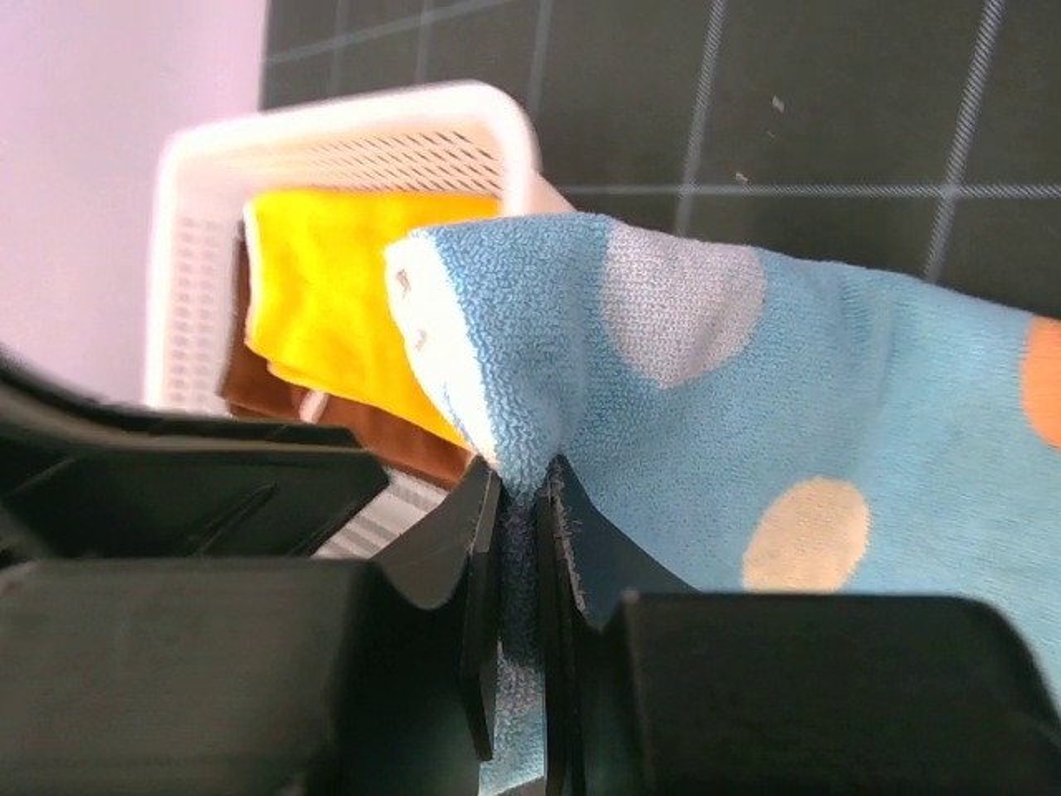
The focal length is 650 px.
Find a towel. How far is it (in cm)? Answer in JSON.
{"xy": [319, 319], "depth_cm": 41.6}
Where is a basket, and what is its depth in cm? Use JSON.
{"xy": [451, 136], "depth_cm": 26.3}
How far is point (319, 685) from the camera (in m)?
0.03
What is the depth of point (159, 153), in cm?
56.5
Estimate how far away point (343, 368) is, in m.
0.40
